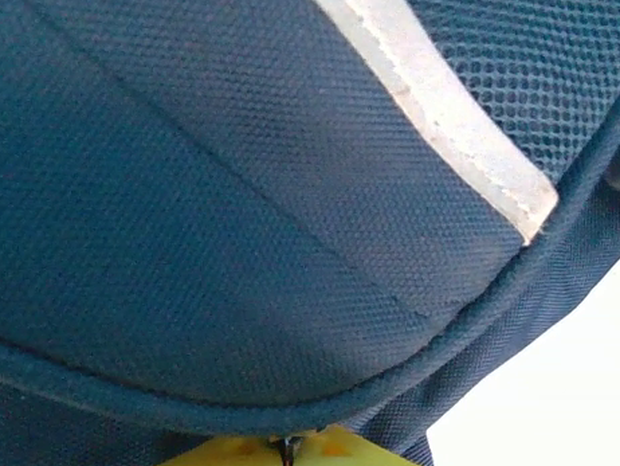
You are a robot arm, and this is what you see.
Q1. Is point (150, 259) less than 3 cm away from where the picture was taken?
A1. no

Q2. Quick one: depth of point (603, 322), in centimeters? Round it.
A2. It's about 21 cm away.

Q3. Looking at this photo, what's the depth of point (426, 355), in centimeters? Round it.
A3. 8 cm or so.

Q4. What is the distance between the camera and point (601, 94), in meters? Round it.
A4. Roughly 0.08 m from the viewpoint.

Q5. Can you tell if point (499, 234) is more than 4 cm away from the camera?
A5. yes

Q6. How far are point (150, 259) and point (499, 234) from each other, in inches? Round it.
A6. I get 2 in.

